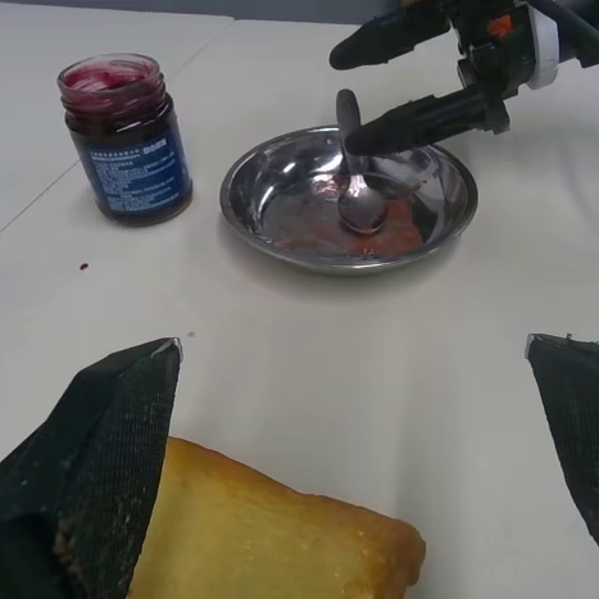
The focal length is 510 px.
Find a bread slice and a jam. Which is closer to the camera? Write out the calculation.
Bread slice: pixel (239, 543), depth ≈ 15.2 cm
Jam: pixel (122, 122), depth ≈ 25.1 cm
Comparison: 15.2 < 25.1
Answer: bread slice
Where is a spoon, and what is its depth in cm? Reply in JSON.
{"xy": [361, 205], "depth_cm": 29.6}
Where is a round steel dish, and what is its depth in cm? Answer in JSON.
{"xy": [281, 190], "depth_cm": 30.7}
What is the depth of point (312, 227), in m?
0.287
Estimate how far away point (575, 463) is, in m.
0.084
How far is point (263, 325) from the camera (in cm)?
23.9
